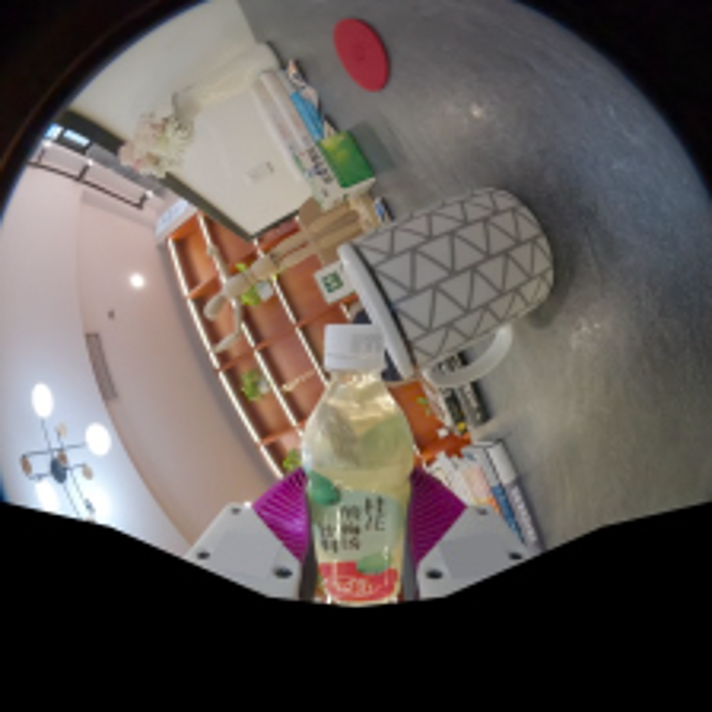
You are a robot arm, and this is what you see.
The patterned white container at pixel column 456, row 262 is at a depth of 106mm.
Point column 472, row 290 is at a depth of 108mm.
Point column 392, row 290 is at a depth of 107mm.
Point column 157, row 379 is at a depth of 1763mm.
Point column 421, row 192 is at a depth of 209mm.
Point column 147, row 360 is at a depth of 1723mm.
